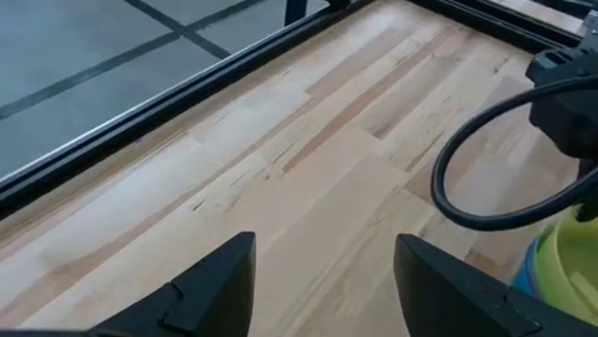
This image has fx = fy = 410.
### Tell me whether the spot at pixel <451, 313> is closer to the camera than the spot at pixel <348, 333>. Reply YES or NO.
YES

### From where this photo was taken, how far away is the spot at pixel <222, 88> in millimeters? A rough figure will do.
487

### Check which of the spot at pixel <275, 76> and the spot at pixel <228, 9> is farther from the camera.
spot at pixel <228, 9>

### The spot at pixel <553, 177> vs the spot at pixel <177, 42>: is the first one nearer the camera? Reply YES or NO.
YES

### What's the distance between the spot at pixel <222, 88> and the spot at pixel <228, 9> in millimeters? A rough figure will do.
2051

